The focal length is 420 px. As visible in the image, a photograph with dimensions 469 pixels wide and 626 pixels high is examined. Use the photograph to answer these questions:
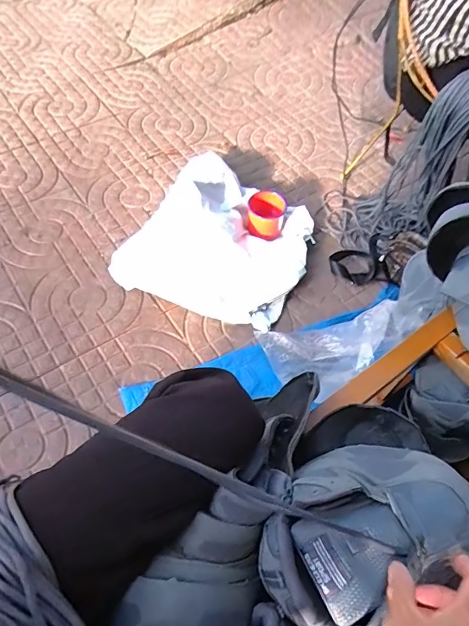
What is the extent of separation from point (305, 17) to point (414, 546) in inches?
77.99

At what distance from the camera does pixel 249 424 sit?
1.451ft

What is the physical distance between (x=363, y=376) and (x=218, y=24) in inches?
65.17

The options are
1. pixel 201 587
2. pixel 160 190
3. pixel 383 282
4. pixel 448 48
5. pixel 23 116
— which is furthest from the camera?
pixel 23 116

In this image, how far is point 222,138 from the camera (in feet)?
4.48

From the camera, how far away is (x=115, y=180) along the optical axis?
1.23 metres

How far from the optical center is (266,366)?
35.98 inches

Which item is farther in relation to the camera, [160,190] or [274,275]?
[160,190]

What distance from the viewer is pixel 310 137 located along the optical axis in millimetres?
1414

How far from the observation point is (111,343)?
92.8 cm

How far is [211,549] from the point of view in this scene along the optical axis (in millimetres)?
388

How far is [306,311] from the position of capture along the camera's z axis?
103.1cm

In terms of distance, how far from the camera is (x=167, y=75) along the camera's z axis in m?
1.62

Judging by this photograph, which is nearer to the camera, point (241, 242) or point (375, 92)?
point (241, 242)

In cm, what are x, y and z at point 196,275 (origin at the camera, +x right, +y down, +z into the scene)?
(-9.0, -8.7, 101.5)

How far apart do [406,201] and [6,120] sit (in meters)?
1.24

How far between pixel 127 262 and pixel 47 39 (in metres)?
1.51

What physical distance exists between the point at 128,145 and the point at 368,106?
0.83 m

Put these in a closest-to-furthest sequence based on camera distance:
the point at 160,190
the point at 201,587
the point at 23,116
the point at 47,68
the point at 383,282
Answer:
the point at 201,587
the point at 383,282
the point at 160,190
the point at 23,116
the point at 47,68

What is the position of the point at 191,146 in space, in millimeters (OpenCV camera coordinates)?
(-135, -523, 1373)

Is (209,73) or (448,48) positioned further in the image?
(209,73)

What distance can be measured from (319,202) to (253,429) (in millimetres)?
921

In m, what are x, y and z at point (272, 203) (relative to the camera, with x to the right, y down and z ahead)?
(0.100, -0.280, 1.101)
